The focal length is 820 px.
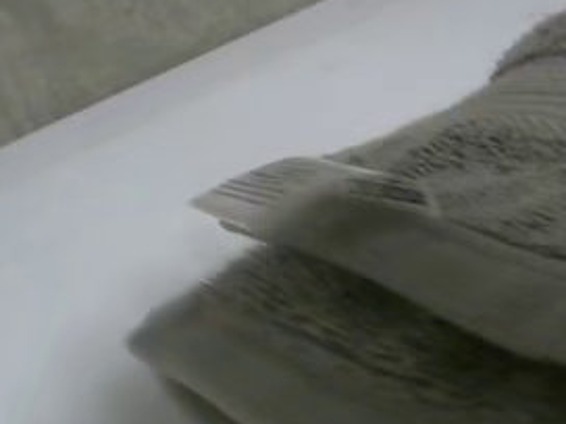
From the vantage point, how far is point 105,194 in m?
0.461

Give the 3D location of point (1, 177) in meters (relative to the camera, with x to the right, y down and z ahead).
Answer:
(-0.186, -0.024, 0.558)

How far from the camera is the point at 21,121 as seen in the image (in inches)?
24.90

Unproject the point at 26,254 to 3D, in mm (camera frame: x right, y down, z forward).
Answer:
(-127, 21, 421)

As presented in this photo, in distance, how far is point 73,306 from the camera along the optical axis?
347 millimetres

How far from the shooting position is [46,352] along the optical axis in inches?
12.62

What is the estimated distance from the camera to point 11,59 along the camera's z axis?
0.622 meters

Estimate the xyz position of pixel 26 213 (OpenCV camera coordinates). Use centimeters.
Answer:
(-14.5, 0.0, 47.7)

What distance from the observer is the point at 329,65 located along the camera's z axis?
562 mm

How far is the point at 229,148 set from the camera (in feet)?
1.535

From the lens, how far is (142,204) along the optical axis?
428 mm

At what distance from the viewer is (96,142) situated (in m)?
0.562
